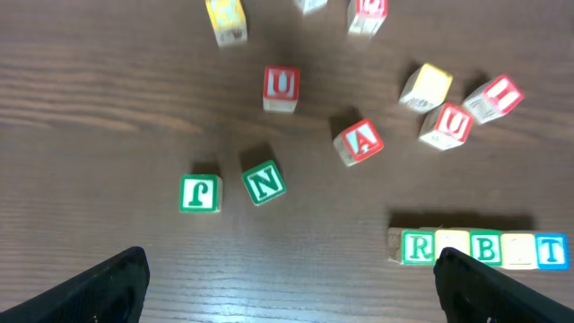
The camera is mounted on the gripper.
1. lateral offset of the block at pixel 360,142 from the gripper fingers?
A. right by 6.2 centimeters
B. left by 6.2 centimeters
A
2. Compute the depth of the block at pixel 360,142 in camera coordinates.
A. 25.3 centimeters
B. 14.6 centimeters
A
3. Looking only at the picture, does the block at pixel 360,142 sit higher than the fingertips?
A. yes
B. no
A
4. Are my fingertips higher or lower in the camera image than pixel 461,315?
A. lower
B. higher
B
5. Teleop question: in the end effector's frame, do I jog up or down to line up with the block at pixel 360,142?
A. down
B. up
A
